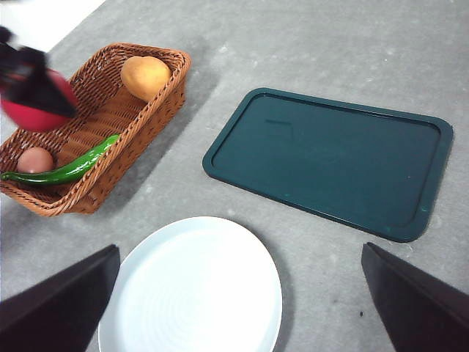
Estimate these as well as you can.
Which side of the gripper, left or right, faces toward the pepper seen at <67, 171> in the camera image? Left
With x increasing rightward, is the step dx from the pepper seen at <67, 171> to the image centre positive? Yes
Which way, left or right, should you tell someone standing behind the camera and facing the same way to turn so the basket seen at <157, 99> is straight ahead? Left
